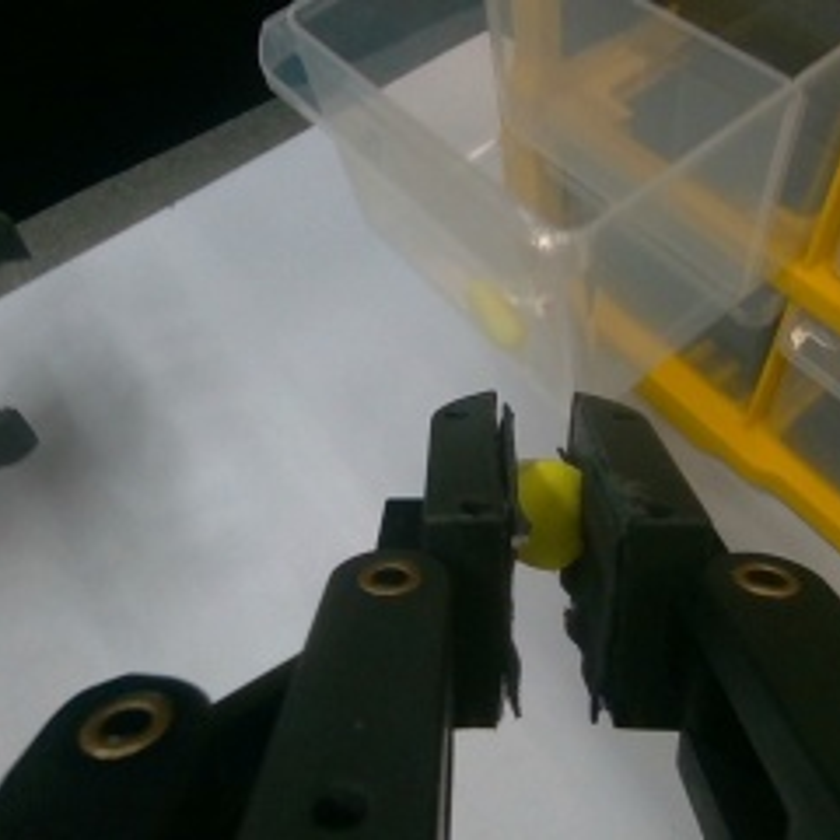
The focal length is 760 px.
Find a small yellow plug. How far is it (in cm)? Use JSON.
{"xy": [551, 512], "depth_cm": 9.5}
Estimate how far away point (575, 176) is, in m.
0.27
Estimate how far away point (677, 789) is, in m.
0.27
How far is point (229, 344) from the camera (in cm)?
40.6
